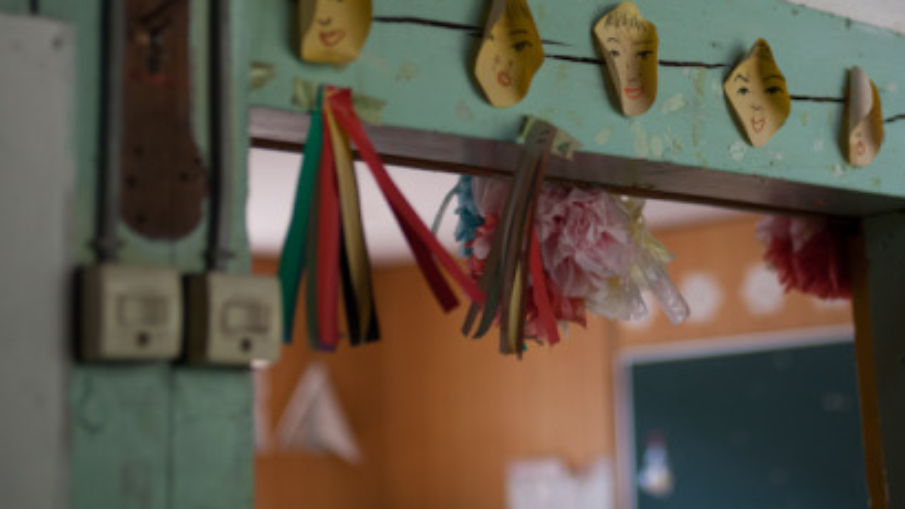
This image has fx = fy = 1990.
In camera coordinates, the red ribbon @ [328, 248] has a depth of one hundred sixty-eight centimetres.
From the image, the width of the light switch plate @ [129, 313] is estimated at eight centimetres.
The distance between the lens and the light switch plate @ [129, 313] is one hundred forty-nine centimetres.
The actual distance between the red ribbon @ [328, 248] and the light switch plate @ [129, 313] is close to twenty-three centimetres.
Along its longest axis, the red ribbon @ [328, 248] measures nineteen centimetres.
